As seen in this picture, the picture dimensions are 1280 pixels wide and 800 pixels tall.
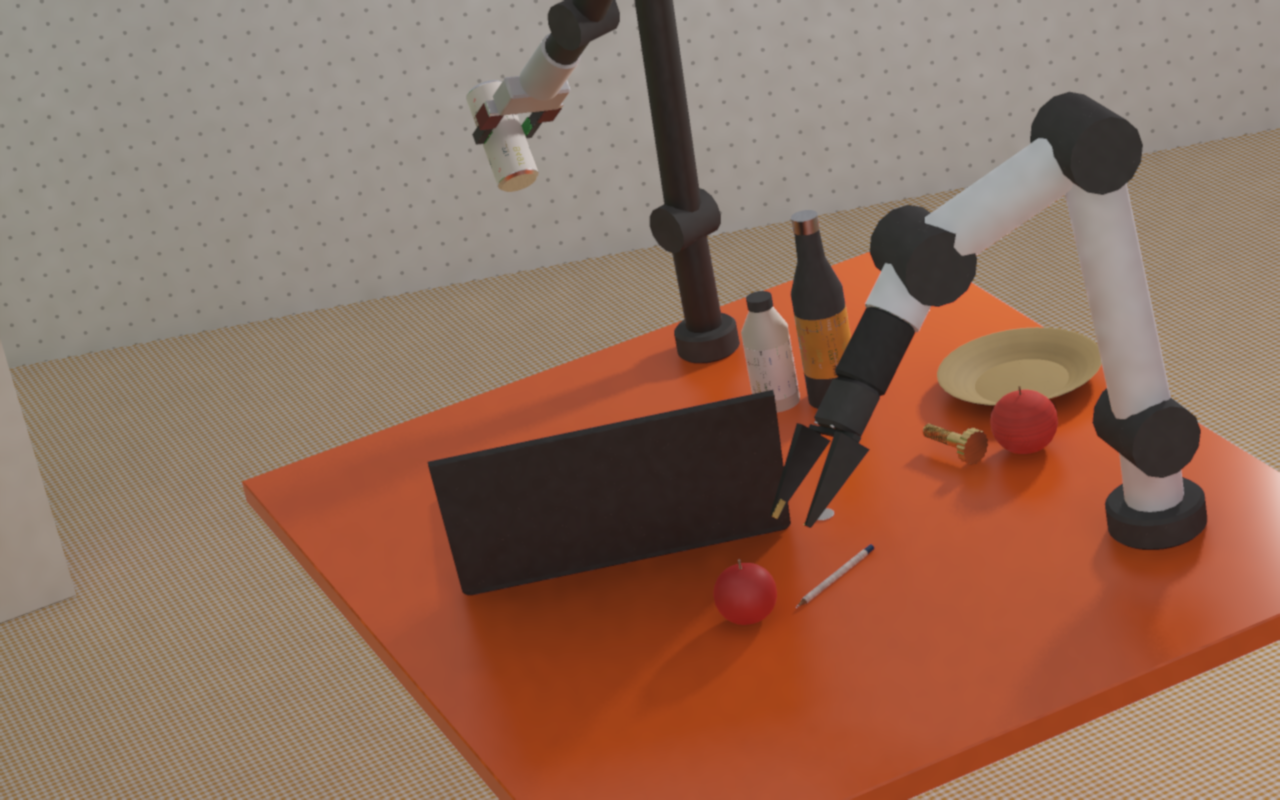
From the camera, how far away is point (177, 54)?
589.3 centimetres

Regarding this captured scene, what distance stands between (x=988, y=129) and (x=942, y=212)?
119.23 inches

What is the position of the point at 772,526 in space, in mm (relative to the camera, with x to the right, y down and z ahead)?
(141, 135, 3369)

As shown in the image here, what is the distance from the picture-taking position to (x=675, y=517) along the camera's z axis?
3327 mm

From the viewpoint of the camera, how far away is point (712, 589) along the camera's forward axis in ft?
10.799

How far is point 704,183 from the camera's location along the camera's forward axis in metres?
6.080

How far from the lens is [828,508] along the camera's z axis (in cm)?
340.1

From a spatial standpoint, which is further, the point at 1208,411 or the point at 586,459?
the point at 1208,411

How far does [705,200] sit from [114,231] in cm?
257.6

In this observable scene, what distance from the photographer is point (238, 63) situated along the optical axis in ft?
19.385

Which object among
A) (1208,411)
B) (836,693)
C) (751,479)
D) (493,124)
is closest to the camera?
(836,693)

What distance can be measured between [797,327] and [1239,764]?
1102 millimetres

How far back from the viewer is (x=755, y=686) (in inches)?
122.45

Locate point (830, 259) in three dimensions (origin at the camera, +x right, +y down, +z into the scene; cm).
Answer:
(35.8, -26.4, 593.5)

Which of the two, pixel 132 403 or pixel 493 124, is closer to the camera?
pixel 493 124

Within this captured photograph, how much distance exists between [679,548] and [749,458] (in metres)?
0.155

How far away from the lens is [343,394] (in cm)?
578.5
